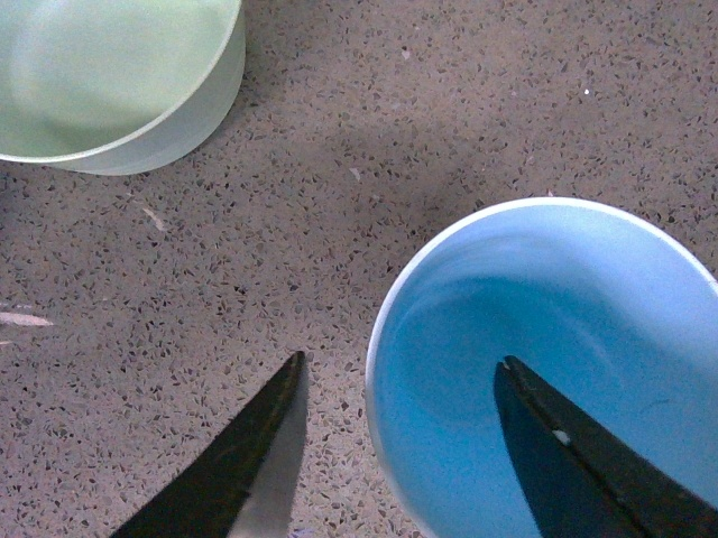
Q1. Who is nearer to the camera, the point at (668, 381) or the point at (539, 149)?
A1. The point at (668, 381)

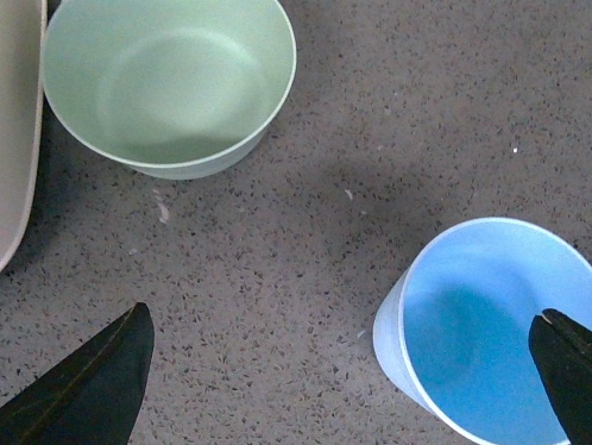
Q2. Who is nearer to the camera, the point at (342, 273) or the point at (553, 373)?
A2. The point at (553, 373)

